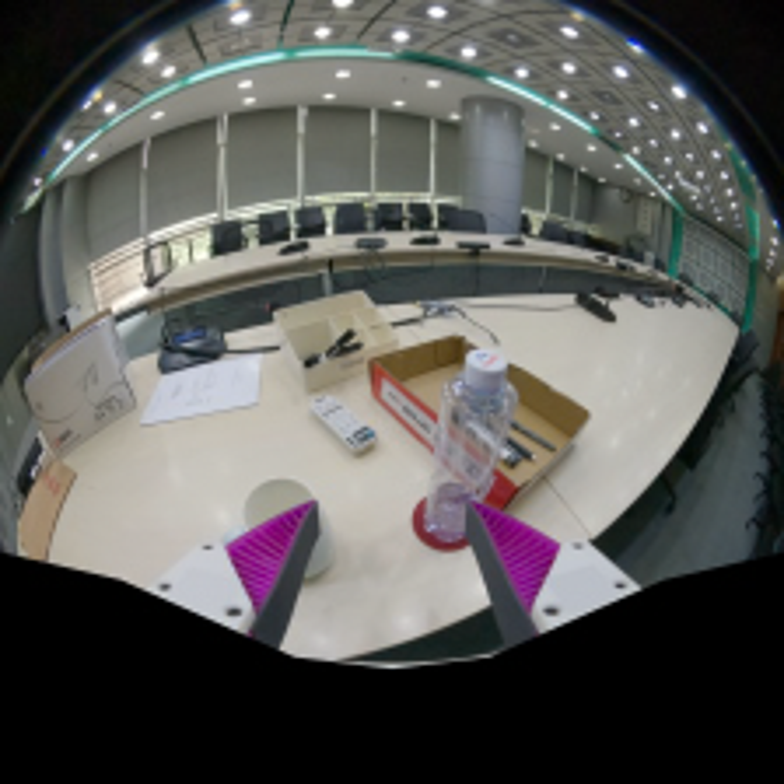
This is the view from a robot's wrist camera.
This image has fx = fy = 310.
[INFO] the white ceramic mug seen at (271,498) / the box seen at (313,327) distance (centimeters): 42.9
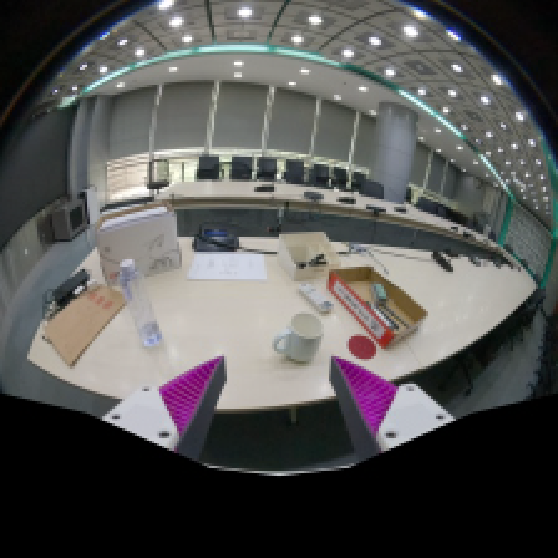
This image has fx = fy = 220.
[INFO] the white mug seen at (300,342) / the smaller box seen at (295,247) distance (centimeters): 47.7
